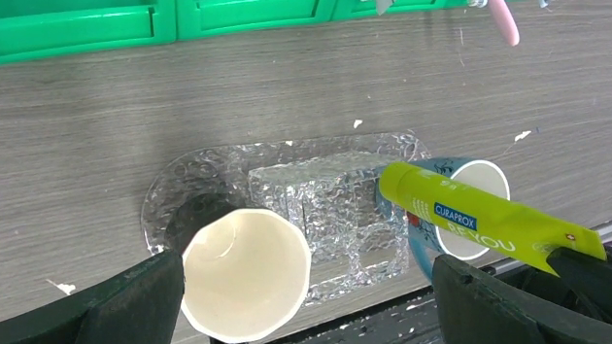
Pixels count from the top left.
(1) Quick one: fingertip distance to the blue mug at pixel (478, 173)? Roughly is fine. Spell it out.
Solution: Two hundred forty-eight millimetres.
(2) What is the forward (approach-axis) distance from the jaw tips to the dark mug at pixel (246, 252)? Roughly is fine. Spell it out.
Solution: Seventy-six millimetres.
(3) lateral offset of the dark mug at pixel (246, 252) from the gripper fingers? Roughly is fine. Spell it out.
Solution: Left by forty-two millimetres.
